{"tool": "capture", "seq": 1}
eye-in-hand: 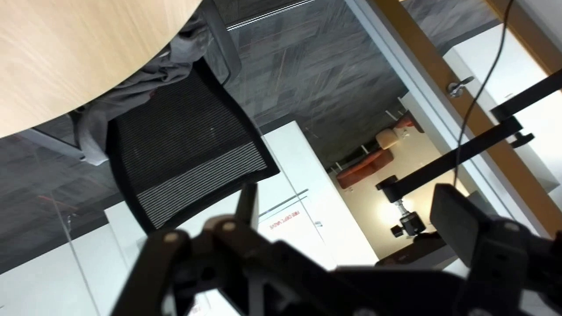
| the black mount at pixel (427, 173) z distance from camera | 53 cm. |
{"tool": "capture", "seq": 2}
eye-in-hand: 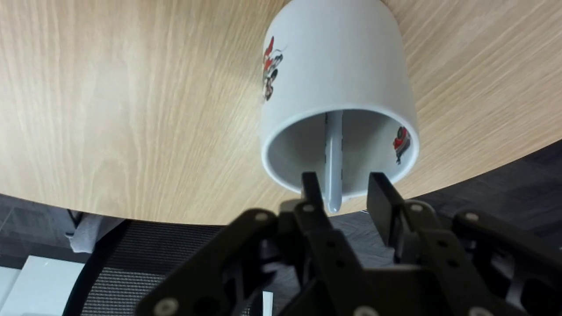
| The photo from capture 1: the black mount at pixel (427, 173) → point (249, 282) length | 50 cm. |
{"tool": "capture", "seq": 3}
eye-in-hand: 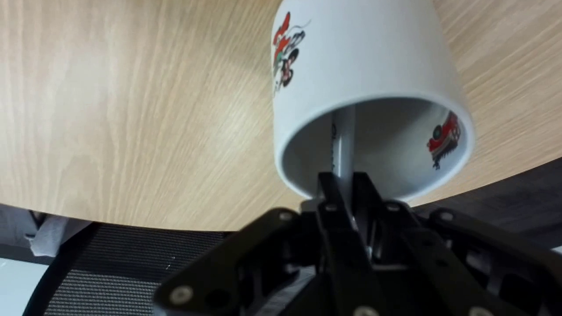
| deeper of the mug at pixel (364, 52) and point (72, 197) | Point (72, 197). |
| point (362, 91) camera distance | 12 cm. |
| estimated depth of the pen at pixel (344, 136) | 16 cm. |
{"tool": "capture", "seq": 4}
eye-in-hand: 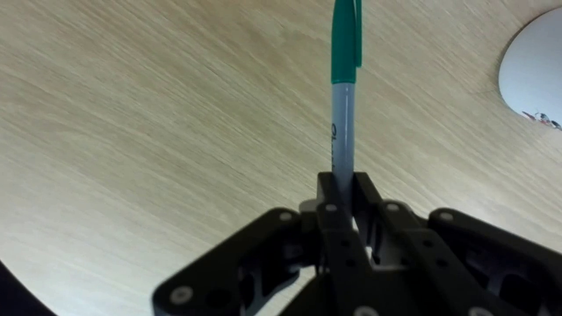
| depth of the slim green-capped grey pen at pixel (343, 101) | 16 cm. |
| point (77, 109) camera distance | 31 cm. |
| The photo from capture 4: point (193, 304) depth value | 8 cm. |
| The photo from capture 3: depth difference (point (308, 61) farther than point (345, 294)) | 6 cm. |
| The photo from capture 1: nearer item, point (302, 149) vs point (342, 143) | Point (302, 149). |
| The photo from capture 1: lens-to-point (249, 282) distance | 10 cm. |
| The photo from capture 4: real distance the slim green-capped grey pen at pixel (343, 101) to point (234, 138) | 18 cm. |
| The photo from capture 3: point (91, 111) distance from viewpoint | 26 cm. |
